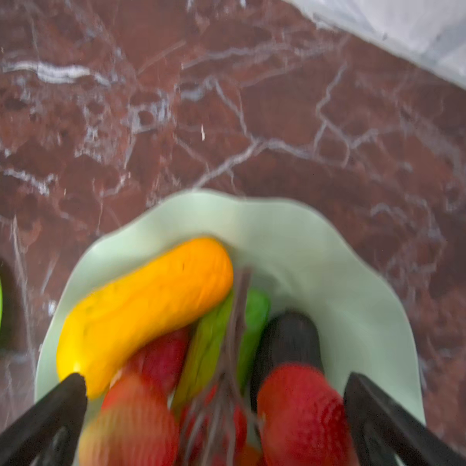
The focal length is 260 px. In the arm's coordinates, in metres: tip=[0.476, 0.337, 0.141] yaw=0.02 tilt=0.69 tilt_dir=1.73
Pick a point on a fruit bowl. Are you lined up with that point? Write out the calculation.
Fruit bowl: pixel (314, 249)
Where the gripper would land if it went straight down: (224, 342)
Error right in the picture ≈ 0.059 m
Error up in the picture ≈ 0.056 m
Picture right, in the arm's axes = (cos(yaw), sin(yaw)) = (cos(0.02), sin(0.02)) = (1.000, 0.020)
Picture up, in the arm's axes = (-sin(yaw), cos(yaw)) = (-0.020, 1.000)
Move = error right · picture right + error up · picture up = 0.059 · (1.000, 0.020) + 0.056 · (-0.020, 1.000) = (0.058, 0.057) m
New position = tip + move = (0.476, 0.337) + (0.058, 0.057) = (0.534, 0.394) m
Length of the move = √(0.058² + 0.057²) = 0.081 m
Lined up (within 0.02 m)? 0.081 ≥ 0.02, so no
